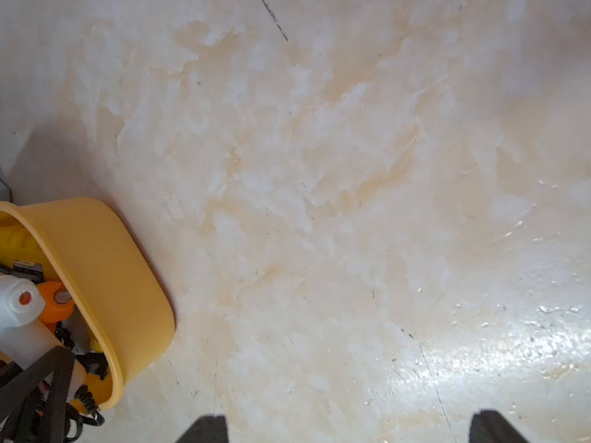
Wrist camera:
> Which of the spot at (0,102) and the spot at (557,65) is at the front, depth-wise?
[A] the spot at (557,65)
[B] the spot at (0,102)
A
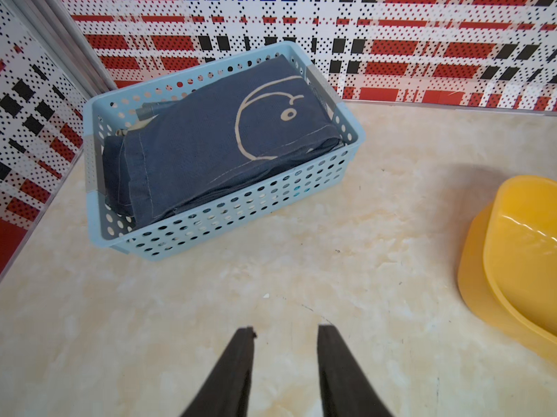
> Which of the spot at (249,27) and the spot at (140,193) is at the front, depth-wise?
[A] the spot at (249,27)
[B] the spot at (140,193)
B
